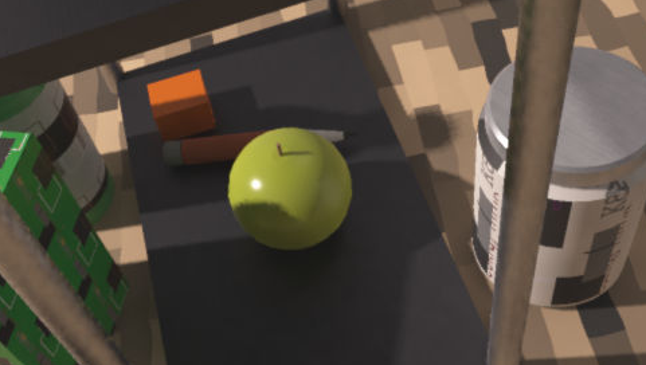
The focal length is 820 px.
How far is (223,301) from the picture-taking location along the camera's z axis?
1.668 ft

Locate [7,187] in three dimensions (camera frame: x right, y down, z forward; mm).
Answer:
(-153, 2, 387)

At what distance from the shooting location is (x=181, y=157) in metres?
0.563

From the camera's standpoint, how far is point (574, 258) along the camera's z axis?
44.5cm

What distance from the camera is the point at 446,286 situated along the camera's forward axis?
1.633 ft

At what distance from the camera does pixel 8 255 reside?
0.844 feet

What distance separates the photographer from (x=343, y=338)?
0.485 m

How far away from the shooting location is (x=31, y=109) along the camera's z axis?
18.64 inches

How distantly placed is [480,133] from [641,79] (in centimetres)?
7.8

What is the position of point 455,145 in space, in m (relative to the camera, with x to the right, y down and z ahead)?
(0.090, -0.025, 0.573)

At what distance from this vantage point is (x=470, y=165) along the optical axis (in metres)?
0.562

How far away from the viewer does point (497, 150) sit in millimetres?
414

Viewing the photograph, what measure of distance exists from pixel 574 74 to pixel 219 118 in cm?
26.4

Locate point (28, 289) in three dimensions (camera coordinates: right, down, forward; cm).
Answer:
(-10.1, 3.7, 27.4)
